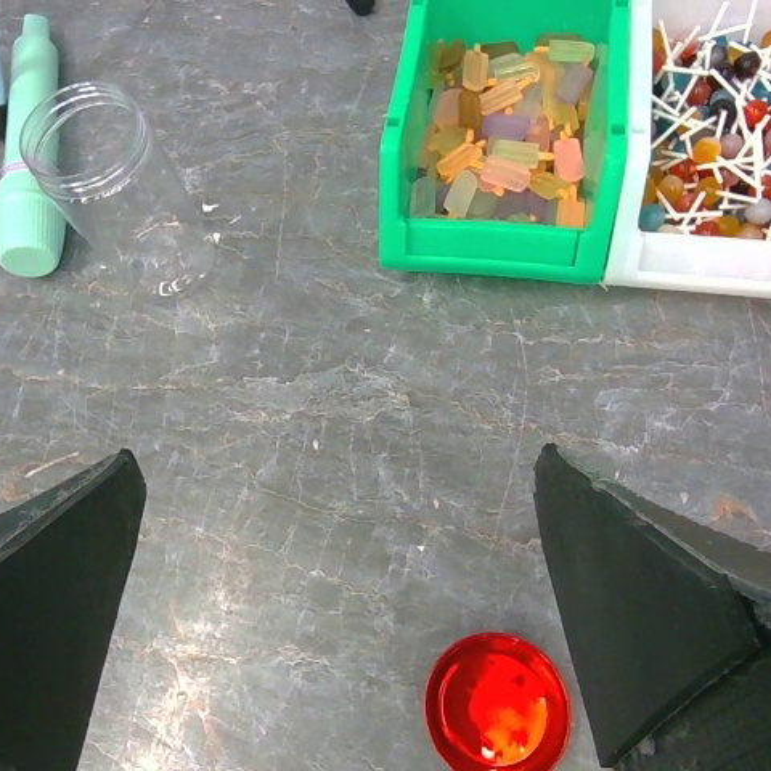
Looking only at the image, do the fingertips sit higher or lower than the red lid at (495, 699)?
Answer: Higher.
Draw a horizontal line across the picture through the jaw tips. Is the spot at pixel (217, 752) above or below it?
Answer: Below.
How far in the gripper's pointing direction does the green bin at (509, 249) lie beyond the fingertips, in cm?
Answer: 20.9 centimeters.
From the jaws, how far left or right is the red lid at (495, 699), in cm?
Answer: Right: 7.1 centimeters.
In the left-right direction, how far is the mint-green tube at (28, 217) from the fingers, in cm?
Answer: Left: 19.2 centimeters.
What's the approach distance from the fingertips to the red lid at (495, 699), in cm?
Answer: 0.8 centimeters.
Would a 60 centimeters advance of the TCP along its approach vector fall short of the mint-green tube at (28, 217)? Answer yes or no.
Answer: No.
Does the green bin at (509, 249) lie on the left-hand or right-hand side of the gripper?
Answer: Right.
